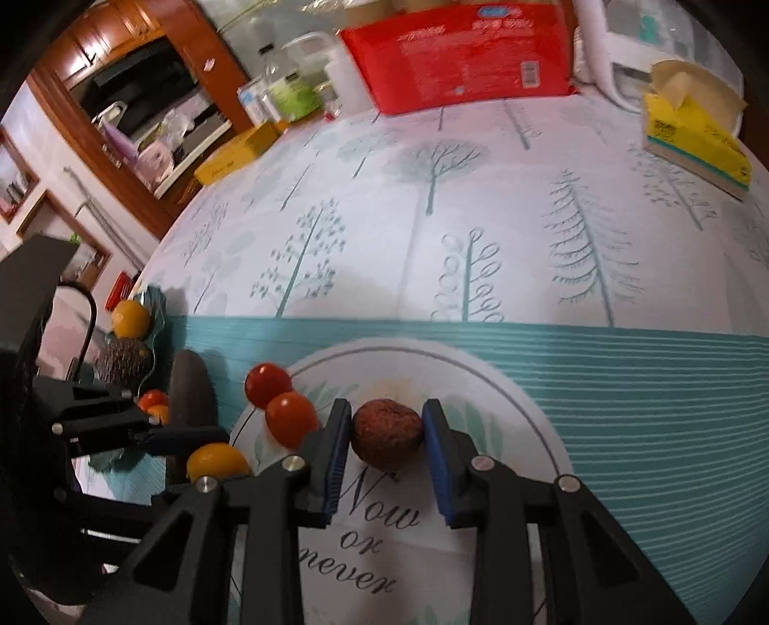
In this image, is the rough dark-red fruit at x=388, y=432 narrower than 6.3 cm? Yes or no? Yes.
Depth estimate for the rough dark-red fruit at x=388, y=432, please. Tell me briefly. From the lens, the rough dark-red fruit at x=388, y=432 is about 10.5 cm away.
